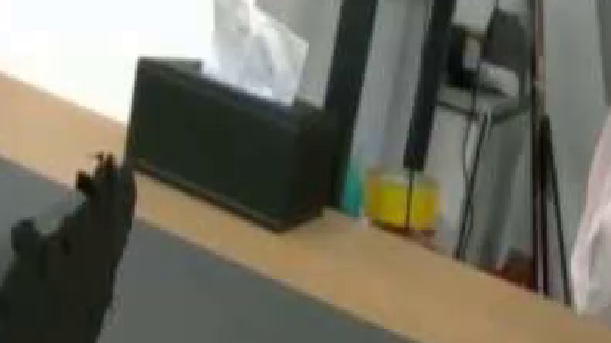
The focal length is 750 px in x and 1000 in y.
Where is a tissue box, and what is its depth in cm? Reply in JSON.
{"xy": [252, 155], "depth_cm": 86.8}
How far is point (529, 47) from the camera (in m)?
2.84
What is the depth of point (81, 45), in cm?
103.4
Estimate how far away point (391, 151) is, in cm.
158.5
